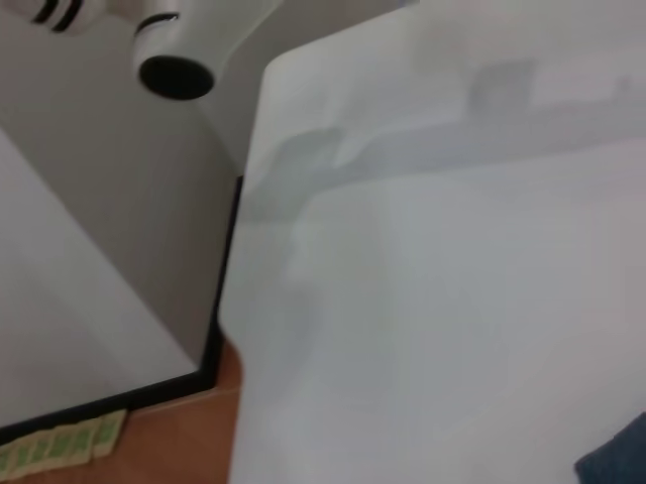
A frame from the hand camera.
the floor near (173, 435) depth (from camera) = 123.0 cm.
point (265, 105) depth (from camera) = 59.6 cm.
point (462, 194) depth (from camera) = 38.4 cm.
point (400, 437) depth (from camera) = 27.9 cm.
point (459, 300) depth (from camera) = 32.2 cm.
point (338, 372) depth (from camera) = 31.9 cm.
